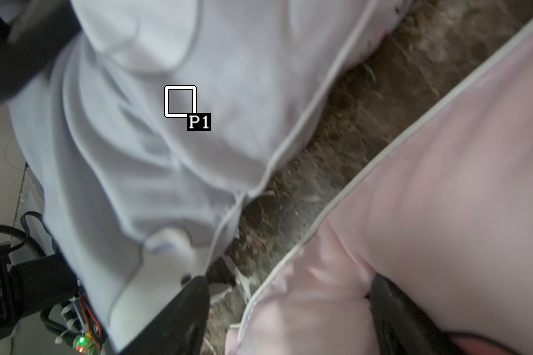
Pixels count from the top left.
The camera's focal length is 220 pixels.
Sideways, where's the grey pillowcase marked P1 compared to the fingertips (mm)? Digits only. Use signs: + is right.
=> -40
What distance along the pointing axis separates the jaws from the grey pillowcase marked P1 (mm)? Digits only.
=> 19
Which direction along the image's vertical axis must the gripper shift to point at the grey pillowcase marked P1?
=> up
